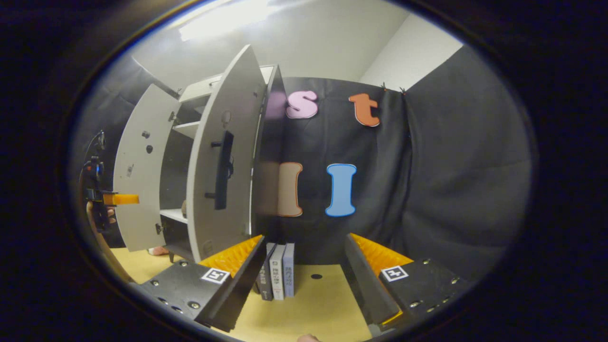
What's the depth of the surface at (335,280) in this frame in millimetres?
575 millimeters
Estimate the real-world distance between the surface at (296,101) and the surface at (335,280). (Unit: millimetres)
1131 millimeters
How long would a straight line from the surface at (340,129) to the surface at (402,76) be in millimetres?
909 millimeters
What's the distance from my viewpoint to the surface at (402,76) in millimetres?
815 millimeters
